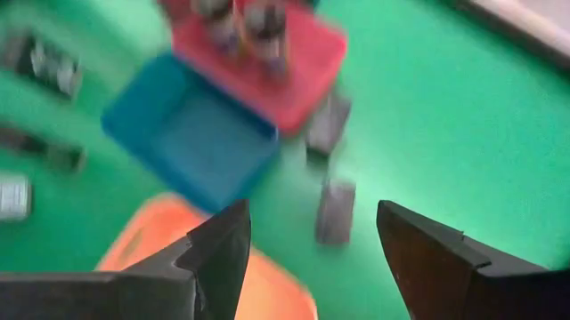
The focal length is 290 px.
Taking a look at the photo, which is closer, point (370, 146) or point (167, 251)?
point (167, 251)

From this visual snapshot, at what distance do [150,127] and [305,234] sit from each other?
0.830 feet

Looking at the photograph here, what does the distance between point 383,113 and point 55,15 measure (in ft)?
1.740

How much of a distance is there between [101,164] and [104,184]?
29mm

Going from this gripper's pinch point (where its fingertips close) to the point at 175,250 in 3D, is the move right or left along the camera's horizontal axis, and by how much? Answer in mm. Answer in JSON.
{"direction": "left", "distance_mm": 37}

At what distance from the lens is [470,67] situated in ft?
1.203

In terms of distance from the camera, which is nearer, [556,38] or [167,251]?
[167,251]

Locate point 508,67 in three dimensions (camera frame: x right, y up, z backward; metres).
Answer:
(0.280, 0.120, -0.361)

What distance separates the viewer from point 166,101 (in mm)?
396

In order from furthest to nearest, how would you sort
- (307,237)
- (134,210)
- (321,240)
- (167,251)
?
(134,210)
(307,237)
(321,240)
(167,251)

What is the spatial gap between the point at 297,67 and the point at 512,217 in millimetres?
305

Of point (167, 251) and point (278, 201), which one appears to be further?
point (278, 201)

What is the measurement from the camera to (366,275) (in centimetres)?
32.8

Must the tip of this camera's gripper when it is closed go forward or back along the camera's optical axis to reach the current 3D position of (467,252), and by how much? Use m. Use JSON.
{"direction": "back", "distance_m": 0.045}

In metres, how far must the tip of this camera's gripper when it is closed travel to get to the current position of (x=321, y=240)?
0.169

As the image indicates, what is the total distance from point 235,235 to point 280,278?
0.273m

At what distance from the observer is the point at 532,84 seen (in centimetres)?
35.3

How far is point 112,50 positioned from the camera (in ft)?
1.414

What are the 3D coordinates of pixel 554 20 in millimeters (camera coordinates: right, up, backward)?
(334, 177, -359)

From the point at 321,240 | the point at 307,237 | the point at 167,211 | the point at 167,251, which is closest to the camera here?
the point at 167,251

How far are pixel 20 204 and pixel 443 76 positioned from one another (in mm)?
568

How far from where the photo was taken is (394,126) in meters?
0.362

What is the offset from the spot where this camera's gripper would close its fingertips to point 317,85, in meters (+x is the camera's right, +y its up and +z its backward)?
(0.023, 0.105, -0.218)

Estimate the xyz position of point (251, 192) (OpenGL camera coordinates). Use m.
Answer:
(-0.045, -0.038, -0.362)

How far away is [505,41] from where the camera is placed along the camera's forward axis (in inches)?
14.48

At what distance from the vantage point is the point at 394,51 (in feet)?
1.256

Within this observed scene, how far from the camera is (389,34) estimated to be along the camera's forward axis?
38.9 centimetres
